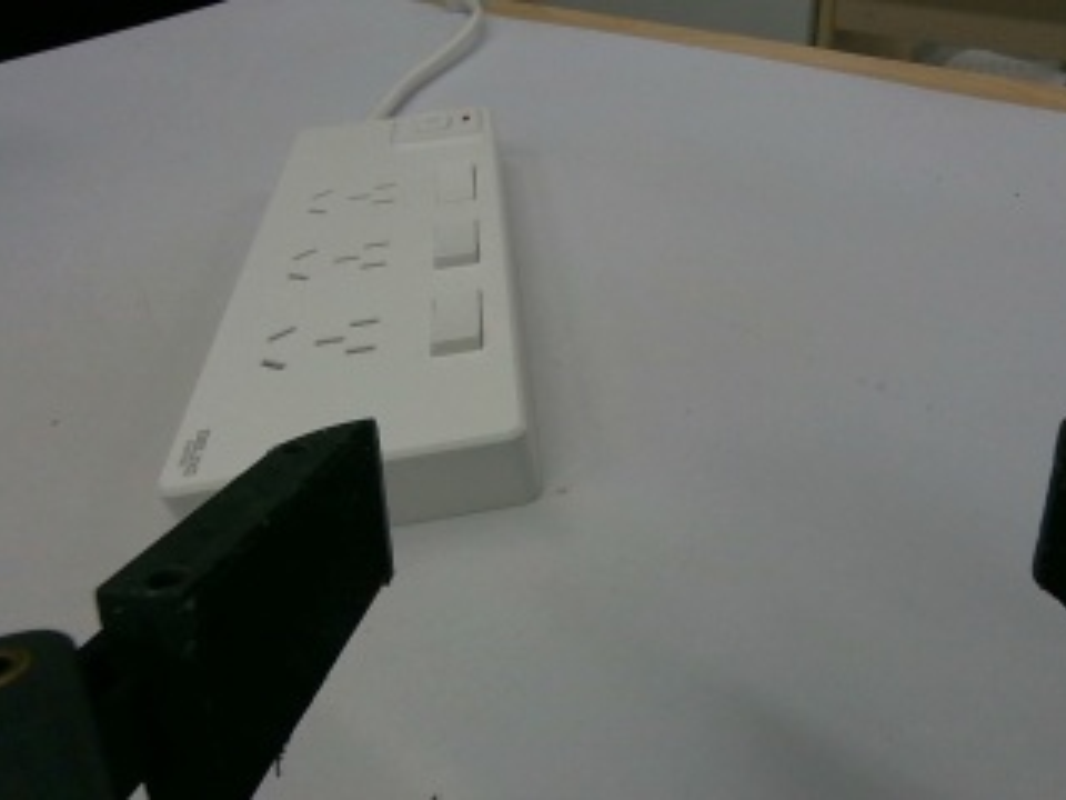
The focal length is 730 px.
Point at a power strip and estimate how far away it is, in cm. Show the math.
Position in the image: (368, 328)
Edges: (216, 343), (513, 305)
Size in pixels = √((513 − 216)² + (343 − 305)²) = 299 px
Real size ≈ 8.4 cm
Distance from the camera = focal length × real size / size in pixels = 730 × 8.4 / 299 = 20.5 cm
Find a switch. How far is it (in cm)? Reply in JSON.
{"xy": [458, 315], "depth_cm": 20.6}
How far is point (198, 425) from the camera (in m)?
0.18
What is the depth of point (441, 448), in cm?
17.0
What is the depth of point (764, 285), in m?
0.25
